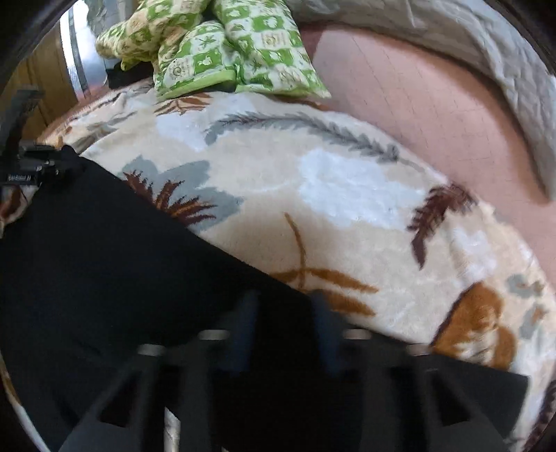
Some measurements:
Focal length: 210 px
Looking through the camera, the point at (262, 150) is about 190 millimeters away.
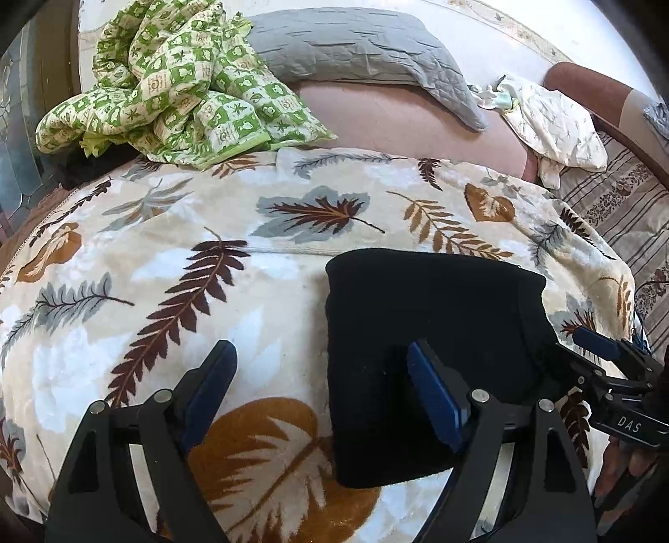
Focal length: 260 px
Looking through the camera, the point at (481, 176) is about 457 millimeters away.
